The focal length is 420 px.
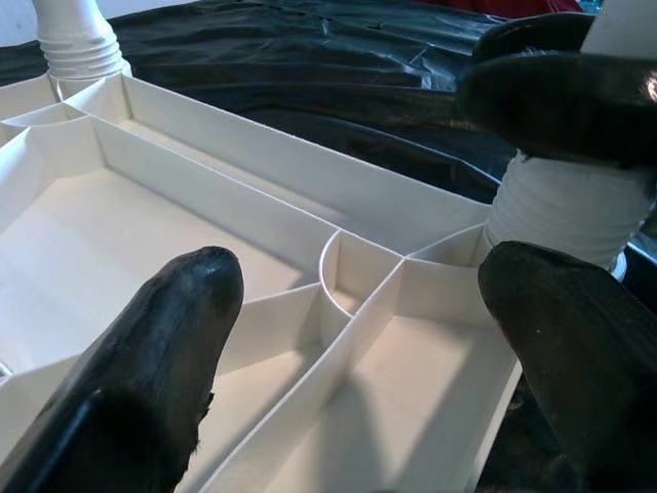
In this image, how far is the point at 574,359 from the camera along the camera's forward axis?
6.7 centimetres

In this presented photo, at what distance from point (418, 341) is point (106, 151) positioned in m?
0.205

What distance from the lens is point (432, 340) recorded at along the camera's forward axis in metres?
0.164

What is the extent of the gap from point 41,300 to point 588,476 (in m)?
0.190

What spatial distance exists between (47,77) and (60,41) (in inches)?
1.23

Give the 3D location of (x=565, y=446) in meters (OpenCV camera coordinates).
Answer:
(0.039, 0.034, 0.069)

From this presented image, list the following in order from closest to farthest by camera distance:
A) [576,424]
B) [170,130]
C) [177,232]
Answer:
[576,424], [177,232], [170,130]

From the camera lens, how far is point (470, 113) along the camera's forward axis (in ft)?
0.393

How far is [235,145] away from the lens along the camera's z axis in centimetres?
24.5

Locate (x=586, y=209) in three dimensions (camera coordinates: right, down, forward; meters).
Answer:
(0.077, -0.010, 0.127)

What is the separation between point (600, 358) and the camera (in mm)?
62

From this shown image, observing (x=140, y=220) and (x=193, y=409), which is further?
(x=140, y=220)

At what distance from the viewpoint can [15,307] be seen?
0.164 metres

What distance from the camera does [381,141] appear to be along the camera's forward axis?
1.020ft

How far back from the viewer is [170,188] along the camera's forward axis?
0.729ft

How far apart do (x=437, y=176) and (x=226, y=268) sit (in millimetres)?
215

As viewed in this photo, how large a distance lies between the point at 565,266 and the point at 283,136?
175mm

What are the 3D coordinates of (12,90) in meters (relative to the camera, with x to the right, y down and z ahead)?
(-0.213, -0.100, 0.274)

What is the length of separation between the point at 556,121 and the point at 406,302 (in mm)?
89

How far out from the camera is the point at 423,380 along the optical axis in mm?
152

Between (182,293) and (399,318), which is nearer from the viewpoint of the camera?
(182,293)

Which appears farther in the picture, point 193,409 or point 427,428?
point 427,428

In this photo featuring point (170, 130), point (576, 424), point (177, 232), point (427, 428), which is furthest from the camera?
point (170, 130)
